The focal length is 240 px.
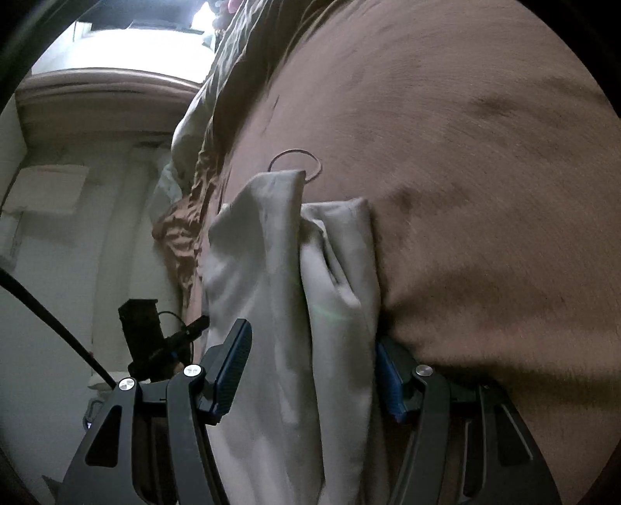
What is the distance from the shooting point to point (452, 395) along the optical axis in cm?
6.6

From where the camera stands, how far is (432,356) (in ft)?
0.272

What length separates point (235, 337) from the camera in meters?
0.110

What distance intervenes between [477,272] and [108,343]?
1.409 meters

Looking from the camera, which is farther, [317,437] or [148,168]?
[148,168]

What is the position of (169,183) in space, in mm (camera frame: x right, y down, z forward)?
(-705, -404, 1039)

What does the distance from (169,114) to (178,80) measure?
29.8cm

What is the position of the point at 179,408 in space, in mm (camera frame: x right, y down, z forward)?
(-42, 46, 61)

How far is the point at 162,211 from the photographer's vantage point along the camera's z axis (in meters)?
1.081

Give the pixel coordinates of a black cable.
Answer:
(48,315)

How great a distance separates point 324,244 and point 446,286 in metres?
0.070

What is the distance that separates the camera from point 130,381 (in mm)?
68

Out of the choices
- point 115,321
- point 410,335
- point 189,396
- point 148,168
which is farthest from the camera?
point 148,168

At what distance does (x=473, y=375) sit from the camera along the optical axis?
68 mm

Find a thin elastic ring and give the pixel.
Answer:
(295, 155)

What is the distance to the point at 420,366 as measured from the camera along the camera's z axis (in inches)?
3.20

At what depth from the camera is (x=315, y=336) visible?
0.348 feet

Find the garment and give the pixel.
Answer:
[264,253]

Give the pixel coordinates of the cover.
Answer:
(485, 194)

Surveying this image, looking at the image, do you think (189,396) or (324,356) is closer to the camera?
(189,396)

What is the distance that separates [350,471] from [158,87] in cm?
174.3
